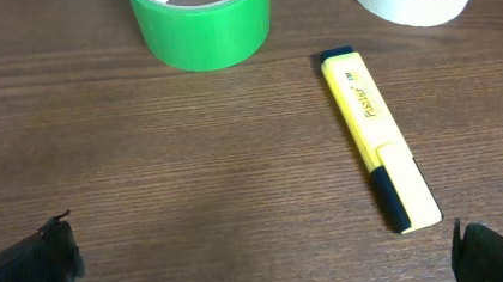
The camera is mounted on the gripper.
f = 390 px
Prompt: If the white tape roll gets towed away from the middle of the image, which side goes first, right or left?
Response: Right

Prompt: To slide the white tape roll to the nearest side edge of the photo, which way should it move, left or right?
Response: Right

